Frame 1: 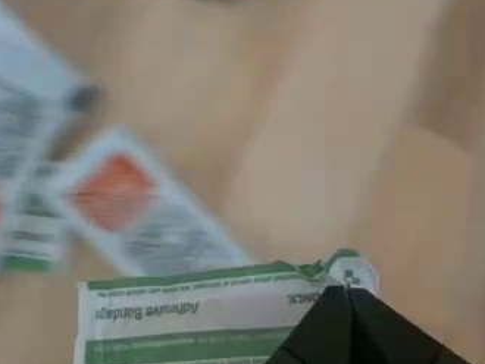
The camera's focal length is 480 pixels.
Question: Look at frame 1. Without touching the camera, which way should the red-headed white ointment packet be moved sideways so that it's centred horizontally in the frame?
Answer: Right

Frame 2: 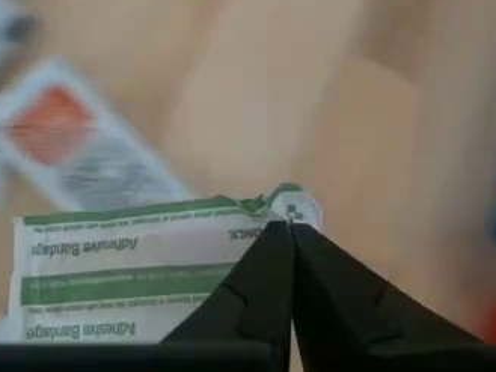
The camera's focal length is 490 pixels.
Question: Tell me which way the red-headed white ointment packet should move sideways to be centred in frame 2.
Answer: Right

